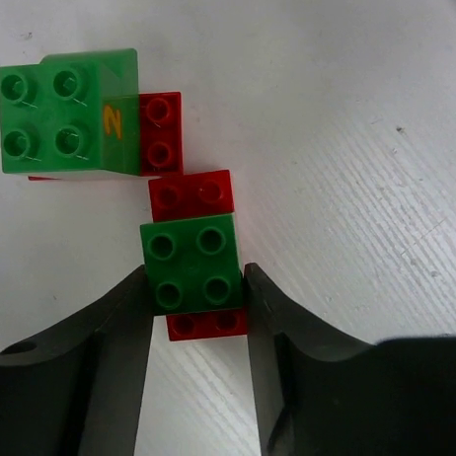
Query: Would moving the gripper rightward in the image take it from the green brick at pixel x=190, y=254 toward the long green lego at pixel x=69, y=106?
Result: No.
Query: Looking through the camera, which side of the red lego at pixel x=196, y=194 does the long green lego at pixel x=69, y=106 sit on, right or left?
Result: Left.
